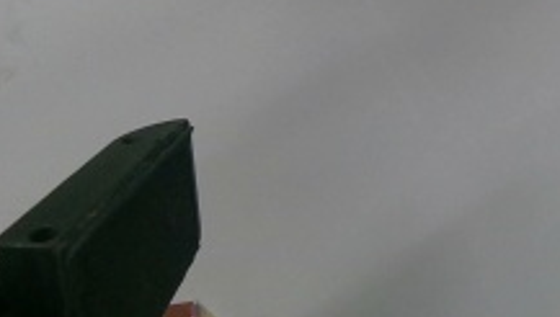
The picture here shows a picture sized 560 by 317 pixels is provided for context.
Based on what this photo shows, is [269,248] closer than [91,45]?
Yes

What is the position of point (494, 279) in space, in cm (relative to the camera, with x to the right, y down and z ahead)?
(5.5, 3.2, 14.0)

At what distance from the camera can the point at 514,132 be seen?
16.0cm

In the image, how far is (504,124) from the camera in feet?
0.534

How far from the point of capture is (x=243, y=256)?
161mm

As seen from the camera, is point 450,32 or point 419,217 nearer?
point 419,217

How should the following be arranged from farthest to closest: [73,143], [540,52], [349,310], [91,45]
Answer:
[91,45] > [73,143] > [540,52] > [349,310]

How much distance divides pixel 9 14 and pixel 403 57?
0.163 meters

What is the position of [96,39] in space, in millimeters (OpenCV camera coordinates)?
(-68, -45, 222)

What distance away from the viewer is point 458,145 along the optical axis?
0.534 feet

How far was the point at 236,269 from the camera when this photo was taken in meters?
0.160

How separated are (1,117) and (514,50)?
0.587 feet

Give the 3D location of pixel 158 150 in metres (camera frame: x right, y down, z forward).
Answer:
(-0.018, -0.001, 0.089)

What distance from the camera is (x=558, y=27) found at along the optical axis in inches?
6.96

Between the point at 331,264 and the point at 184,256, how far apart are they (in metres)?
0.065

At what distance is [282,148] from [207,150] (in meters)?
0.024

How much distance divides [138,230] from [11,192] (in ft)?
0.420

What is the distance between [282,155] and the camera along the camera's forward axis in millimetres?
175

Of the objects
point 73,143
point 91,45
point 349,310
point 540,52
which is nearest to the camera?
point 349,310

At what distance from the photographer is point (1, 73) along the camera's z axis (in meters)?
0.223

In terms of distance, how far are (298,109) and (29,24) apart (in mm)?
122

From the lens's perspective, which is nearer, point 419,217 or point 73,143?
point 419,217

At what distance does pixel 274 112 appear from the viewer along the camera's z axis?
185 mm
